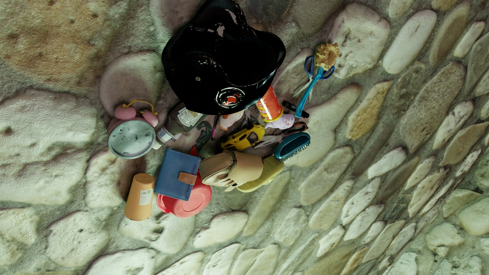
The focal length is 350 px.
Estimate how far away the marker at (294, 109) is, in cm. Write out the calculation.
Edges: (282, 102), (308, 117)
Real size parallel to the image plane ≈ 10.1 cm
Apparent size = √((308 − 282)² + (117 − 102)²) = 30 px
Depth = focal length × real size ÷ apparent size = 350 × 10.1 ÷ 30 = 117.8 cm
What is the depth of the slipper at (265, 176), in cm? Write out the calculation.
Edges: (274, 156), (241, 192)
Real size parallel to the image plane ≈ 16.7 cm
Apparent size = √((274 − 241)² + (192 − 156)²) = 49 px
Depth = focal length × real size ÷ apparent size = 350 × 16.7 ÷ 49 = 119.3 cm
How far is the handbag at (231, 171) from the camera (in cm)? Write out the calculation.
Edges: (201, 180), (261, 158)
Real size parallel to the image plane ≈ 19.6 cm
Apparent size = √((261 − 201)² + (180 − 158)²) = 64 px
Depth = focal length × real size ÷ apparent size = 350 × 19.6 ÷ 64 = 107.2 cm
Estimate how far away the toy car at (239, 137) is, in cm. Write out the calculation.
Edges: (221, 149), (264, 129)
Real size parallel to the image plane ≈ 15.0 cm
Apparent size = √((264 − 221)² + (149 − 129)²) = 47 px
Depth = focal length × real size ÷ apparent size = 350 × 15.0 ÷ 47 = 111.7 cm
